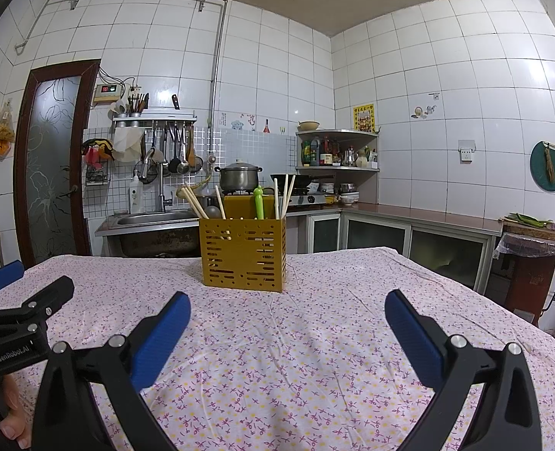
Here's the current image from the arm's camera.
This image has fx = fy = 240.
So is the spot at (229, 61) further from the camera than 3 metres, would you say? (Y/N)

N

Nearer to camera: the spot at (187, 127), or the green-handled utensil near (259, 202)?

green-handled utensil near (259, 202)

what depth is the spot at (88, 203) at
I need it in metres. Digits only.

1.197

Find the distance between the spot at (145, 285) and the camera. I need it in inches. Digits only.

16.0

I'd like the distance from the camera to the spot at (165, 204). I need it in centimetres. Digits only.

138.4

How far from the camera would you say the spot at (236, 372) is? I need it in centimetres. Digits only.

21.2

